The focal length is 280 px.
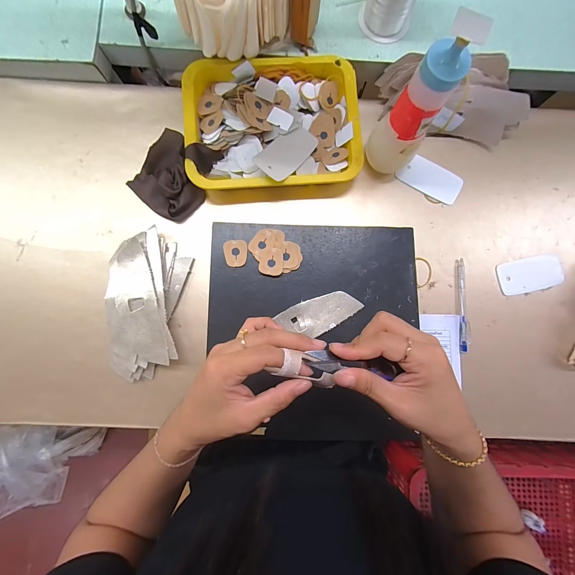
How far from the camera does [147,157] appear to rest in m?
0.42

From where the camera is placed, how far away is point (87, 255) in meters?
0.42

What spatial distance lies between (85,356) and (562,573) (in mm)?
1199

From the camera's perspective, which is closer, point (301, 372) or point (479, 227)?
point (301, 372)

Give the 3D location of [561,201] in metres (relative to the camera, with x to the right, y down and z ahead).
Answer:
(0.439, -0.138, 0.451)

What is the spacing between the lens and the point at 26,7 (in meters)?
0.43

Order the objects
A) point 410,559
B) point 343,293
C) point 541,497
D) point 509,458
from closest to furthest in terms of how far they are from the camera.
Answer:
point 410,559, point 343,293, point 509,458, point 541,497

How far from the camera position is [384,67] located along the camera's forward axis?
439mm

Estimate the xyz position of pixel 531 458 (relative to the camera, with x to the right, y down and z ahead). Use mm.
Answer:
(564, 394, 650)

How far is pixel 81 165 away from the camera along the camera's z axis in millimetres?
433

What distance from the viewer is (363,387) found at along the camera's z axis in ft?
0.72

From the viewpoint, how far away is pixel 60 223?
425mm

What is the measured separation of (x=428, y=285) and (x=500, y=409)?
0.729 ft

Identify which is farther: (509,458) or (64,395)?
(509,458)

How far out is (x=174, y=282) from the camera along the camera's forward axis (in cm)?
41.6

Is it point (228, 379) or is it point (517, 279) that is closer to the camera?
point (228, 379)

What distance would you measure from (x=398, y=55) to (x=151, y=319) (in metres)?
0.54

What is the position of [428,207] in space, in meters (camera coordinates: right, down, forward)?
(0.224, -0.127, 0.447)

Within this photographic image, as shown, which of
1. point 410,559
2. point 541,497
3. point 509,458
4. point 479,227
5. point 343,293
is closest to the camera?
point 410,559

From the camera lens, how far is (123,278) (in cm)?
39.8

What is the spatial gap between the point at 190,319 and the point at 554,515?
41.08 inches

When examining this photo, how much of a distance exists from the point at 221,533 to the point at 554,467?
74.2 centimetres

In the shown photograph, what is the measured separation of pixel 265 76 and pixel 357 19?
0.580 feet
